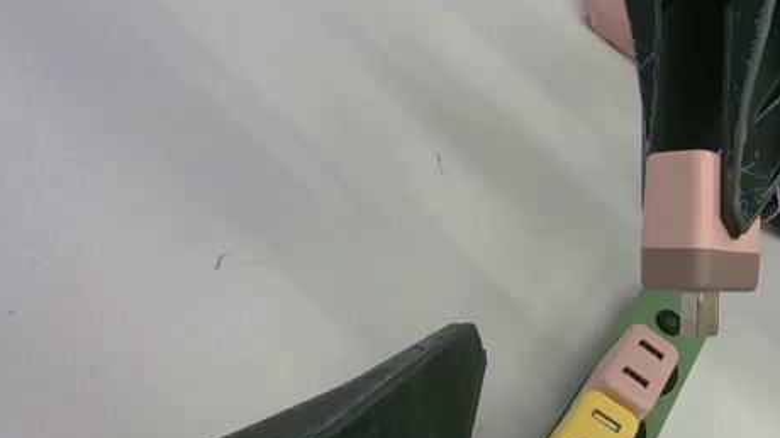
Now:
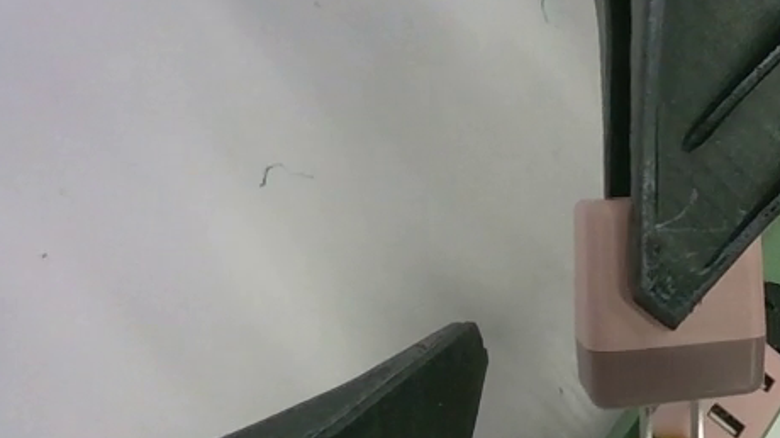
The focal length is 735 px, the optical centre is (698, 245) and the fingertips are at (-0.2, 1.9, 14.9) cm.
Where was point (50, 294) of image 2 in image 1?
[15, 342]
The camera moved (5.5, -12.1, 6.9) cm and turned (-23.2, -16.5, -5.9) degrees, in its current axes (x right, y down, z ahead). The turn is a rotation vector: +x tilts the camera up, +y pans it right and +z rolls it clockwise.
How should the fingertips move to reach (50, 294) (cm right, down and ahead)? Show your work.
Match in image 1: (15, 342)
Lens distortion: small
With the camera's turn undone = (15, 342) rotated by (23.2, 16.5, 5.9) degrees = (323, -5)
Shift in y = -5 - 294 = -299 px
Pixels from centre = -5 - 245 = -250 px
Depth = (focal length · move down - pixels from centre · move ahead) / shift = (735 · (-12.1) - (-250) · 6.9) / (-299) = (-8893.5 - (-1725)) / (-299) = -7168.5 / (-299) = 24.0 cm
Right of the camera ≈ -21.5 cm
Down from the camera ≈ 1.6 cm
From the fingertips = (right, down, depth) - fingertips = (-21.5, 1.6, 24.0) - (-0.2, 1.9, 14.9) = (-21.3, -0.3, 9.1) cm
Between the fingers? no
